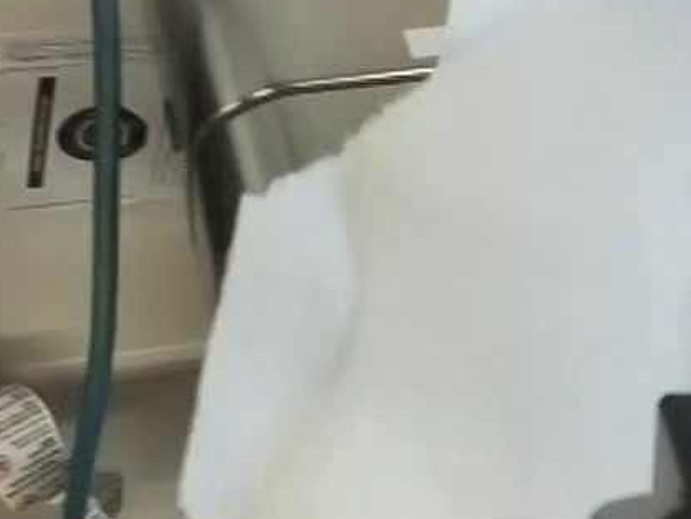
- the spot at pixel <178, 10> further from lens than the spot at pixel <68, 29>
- No.
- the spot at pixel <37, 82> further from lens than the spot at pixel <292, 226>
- Yes.
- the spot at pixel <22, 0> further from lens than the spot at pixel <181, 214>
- No.
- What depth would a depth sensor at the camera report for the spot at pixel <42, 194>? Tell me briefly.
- Maybe 0.685 m.
